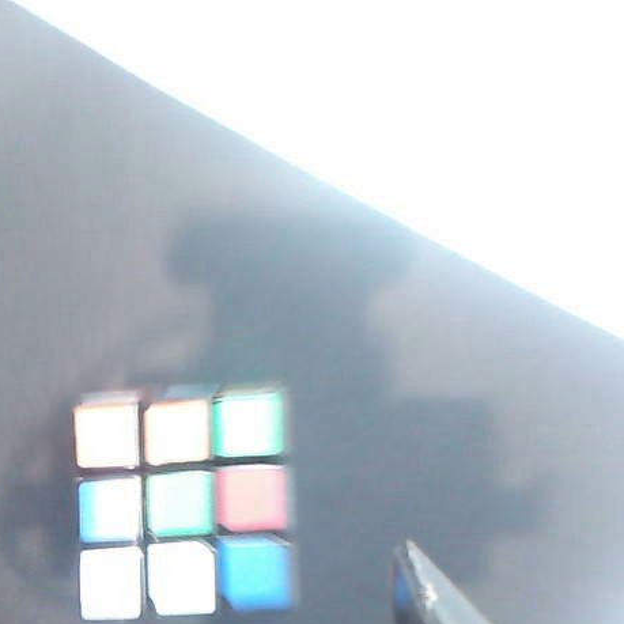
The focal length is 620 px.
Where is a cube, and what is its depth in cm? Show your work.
Position in the image: (180, 564)
Endpoints: (179, 541), (182, 613)
Apparent span = √((182 - 179)² + (613 - 541)²) = 72 px
True span ≈ 1.9 cm
Distance = focal length × true span / apparent span = 620 × 1.9 / 72 = 16.4 cm
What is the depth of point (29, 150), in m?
0.23
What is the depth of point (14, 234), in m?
0.23
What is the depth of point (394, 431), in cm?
22.2
